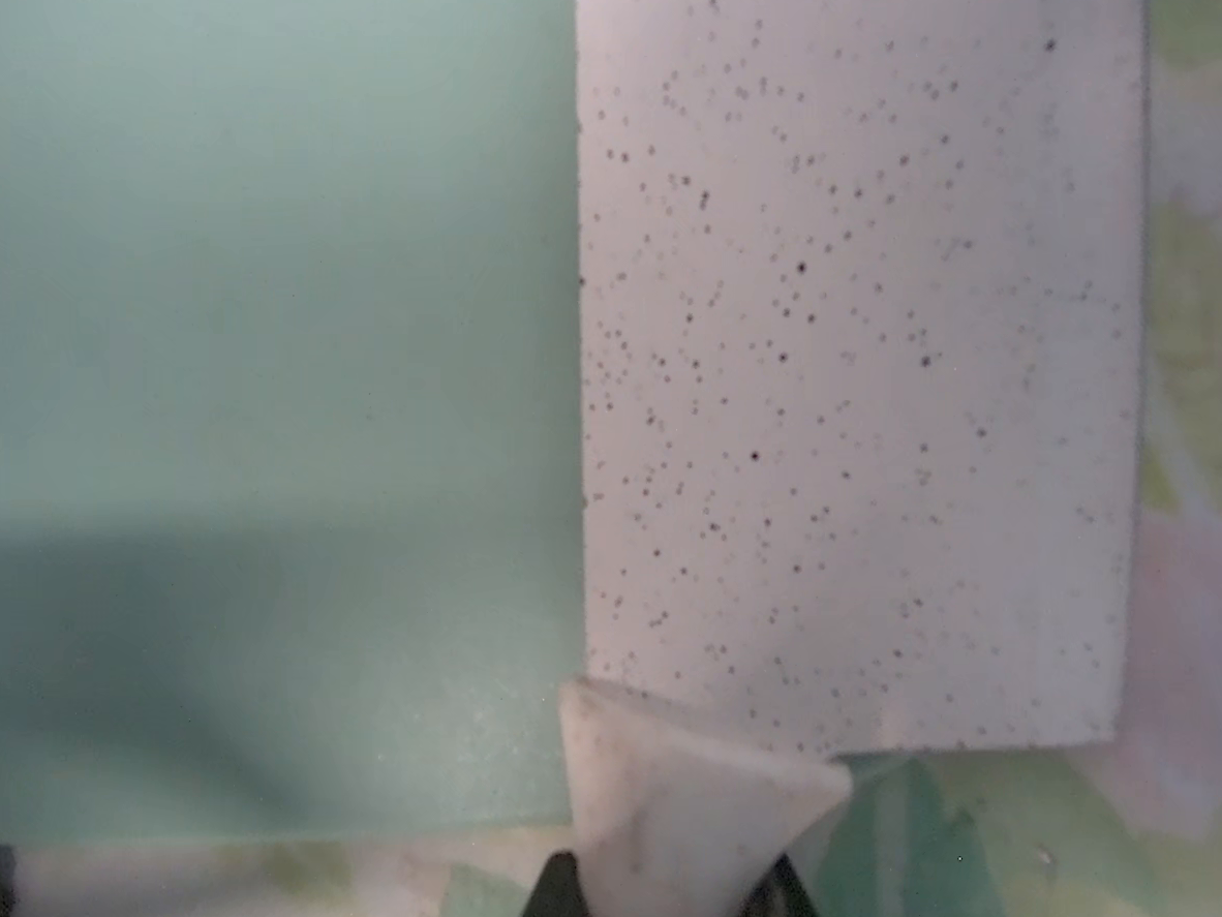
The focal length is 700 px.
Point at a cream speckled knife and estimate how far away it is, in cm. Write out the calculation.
Location: (859, 267)
Endpoints: (581, 296), (1139, 296)
Apparent size = 1139 − 581 = 558 px
Actual size ≈ 6.8 cm
Depth = focal length × actual size / apparent size = 700 × 6.8 / 558 = 8.5 cm
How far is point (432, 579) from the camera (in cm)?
10.0
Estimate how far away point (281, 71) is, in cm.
9.8
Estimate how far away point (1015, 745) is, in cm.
8.6
